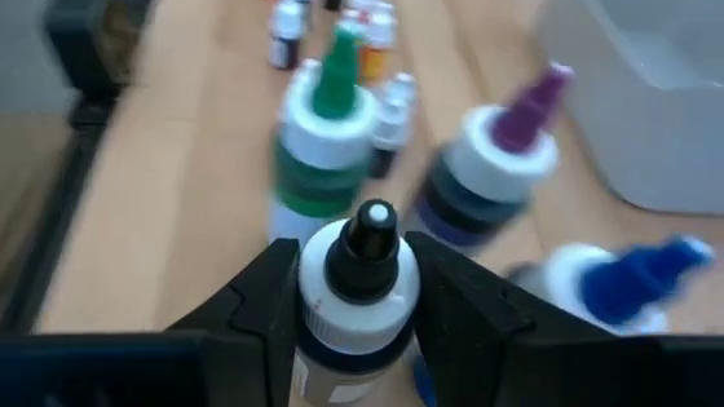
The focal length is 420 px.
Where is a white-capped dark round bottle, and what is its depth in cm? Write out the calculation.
Position in the image: (357, 293)
Opposite edges: (301, 300), (413, 307)
Size in pixels = √((413 − 301)² + (307 − 300)²) = 112 px
Actual size ≈ 2.4 cm
Distance = focal length × actual size / size in pixels = 420 × 2.4 / 112 = 9.0 cm
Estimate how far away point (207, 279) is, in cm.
18.6
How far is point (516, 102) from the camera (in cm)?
11.3
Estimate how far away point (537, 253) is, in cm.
21.4
